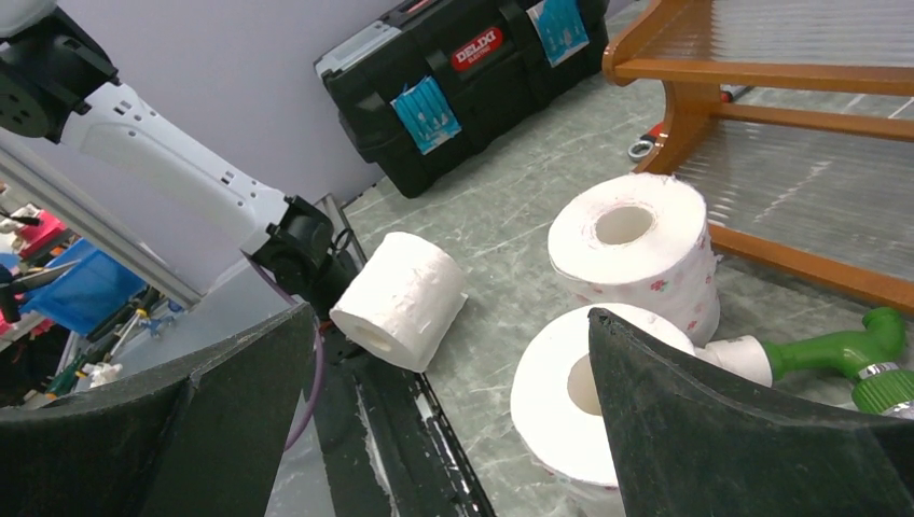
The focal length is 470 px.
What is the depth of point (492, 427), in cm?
40.8
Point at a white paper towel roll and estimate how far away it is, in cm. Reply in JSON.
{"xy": [395, 311], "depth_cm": 43.5}
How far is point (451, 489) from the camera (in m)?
0.384
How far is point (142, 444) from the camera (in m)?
0.073
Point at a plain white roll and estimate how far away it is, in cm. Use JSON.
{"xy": [629, 239], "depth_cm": 33.6}
